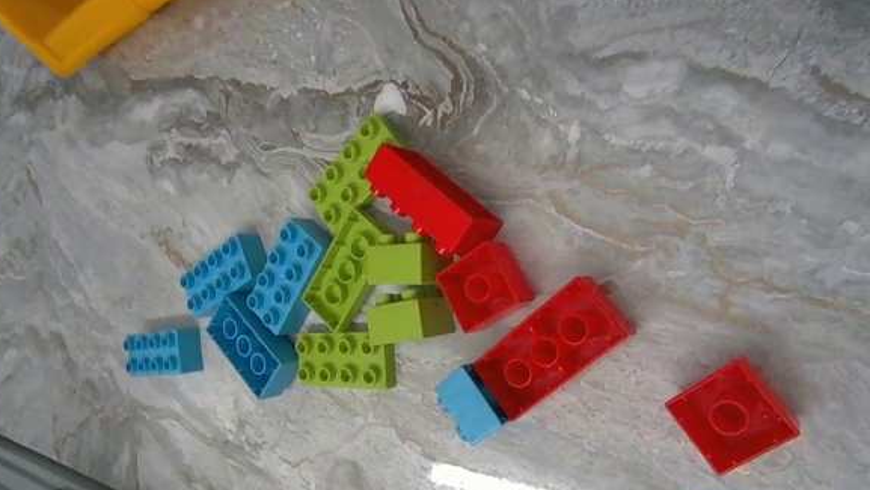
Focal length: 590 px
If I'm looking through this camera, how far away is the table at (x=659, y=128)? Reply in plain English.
The camera is separated from the table by 24.1 centimetres.
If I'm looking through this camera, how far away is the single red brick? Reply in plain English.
The camera is separated from the single red brick by 21.3 centimetres.
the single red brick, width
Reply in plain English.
The span of the single red brick from edge to edge is 3.3 centimetres.
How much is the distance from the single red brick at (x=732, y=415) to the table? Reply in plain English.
Taking depth into account, the single red brick and the table are 11.7 centimetres apart.
